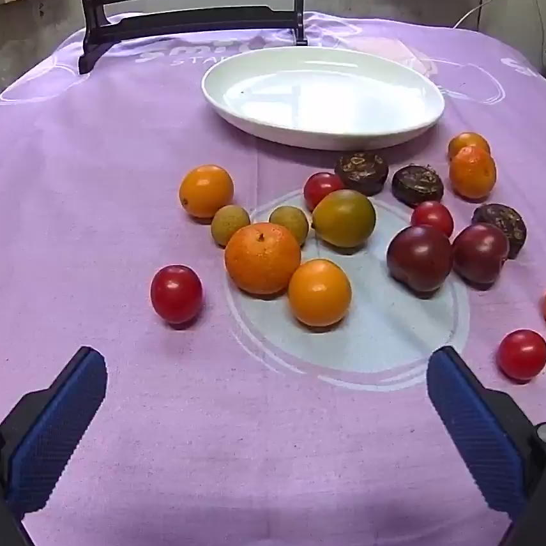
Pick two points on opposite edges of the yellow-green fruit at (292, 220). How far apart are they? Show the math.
Physical size ≈ 2.6 cm
Opposite edges: (276, 208), (308, 233)
Size in pixels = √((308 - 276)² + (233 - 208)²) = 41 px
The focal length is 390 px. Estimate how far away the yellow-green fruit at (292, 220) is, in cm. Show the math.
Distance from the camera = focal length × physical size / size in pixels = 390 × 2.6 / 41 = 24.7 cm
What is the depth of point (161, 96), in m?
0.434
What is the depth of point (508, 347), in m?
0.182
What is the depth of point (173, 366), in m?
0.201
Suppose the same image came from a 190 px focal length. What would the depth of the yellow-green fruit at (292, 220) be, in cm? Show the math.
Distance from the camera = focal length × physical size / size in pixels = 190 × 2.6 / 41 = 12.0 cm
